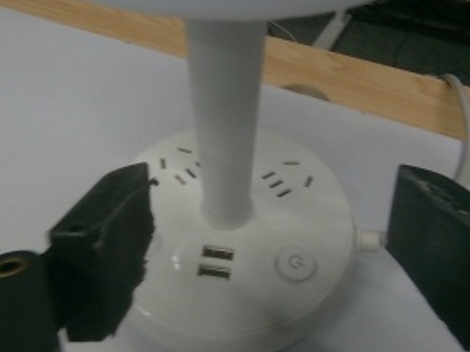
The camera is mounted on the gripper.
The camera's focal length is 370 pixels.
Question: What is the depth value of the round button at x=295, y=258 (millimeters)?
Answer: 154 mm

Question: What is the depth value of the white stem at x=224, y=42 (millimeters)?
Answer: 99 mm

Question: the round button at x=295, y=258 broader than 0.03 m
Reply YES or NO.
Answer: NO

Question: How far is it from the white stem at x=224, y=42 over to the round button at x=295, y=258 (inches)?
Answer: 3.7 in

